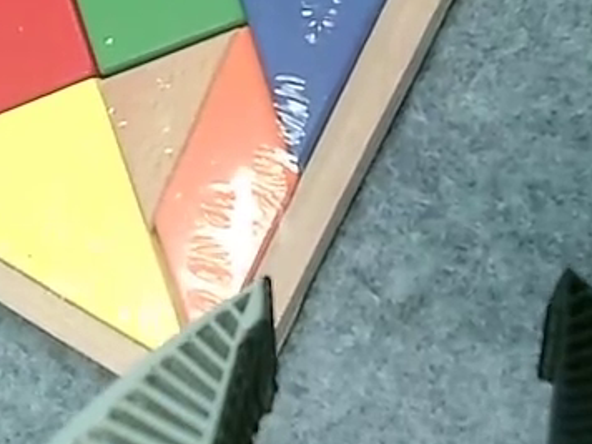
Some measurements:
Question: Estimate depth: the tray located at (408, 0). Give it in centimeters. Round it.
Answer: I'd estimate 14 centimetres.

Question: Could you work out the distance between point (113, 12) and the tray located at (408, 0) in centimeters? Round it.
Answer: The distance is about 6 centimetres.

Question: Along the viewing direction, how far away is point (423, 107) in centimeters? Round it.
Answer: 15 centimetres.

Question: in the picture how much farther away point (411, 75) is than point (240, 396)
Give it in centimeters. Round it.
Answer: The gap is 4 centimetres.

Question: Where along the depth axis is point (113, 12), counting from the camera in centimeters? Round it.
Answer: Roughly 16 centimetres.

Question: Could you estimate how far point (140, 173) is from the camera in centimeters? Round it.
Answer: The depth is 16 centimetres.

